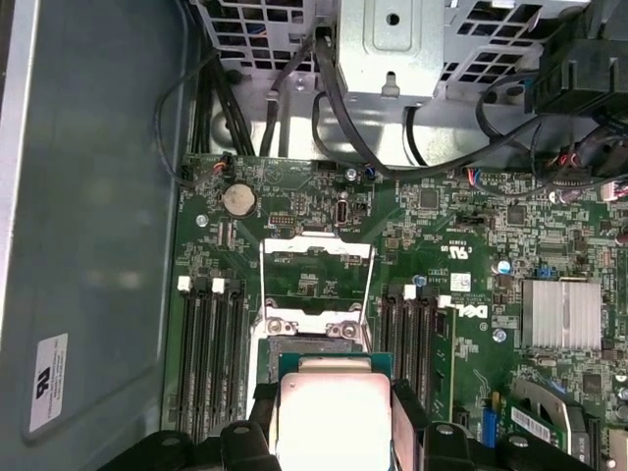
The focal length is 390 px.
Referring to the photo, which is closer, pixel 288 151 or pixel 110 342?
pixel 110 342

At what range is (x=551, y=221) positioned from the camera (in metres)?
0.255

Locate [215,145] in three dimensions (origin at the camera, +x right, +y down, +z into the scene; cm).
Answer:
(-6.8, -6.6, 27.2)

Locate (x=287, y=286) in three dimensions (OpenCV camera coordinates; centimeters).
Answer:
(-1.5, 3.0, 24.9)

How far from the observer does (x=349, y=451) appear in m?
0.144

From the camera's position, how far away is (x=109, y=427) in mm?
181

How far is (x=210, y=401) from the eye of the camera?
240 mm

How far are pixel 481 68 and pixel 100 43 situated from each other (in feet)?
0.714

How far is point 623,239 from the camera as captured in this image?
25.4 centimetres

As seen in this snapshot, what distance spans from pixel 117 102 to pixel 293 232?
12.3 centimetres

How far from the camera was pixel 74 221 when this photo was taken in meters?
0.143

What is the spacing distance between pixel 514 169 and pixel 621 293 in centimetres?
10.6

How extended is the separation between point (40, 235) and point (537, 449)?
5.87 inches

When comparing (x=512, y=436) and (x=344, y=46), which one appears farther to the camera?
(x=344, y=46)

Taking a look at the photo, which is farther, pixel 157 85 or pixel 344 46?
pixel 157 85

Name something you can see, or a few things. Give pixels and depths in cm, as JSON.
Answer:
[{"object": "green board", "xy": [432, 246], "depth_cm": 25.3}, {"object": "cpu", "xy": [334, 417], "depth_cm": 14.5}]

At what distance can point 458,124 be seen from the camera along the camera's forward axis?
0.273 meters

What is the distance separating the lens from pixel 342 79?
6.97 inches
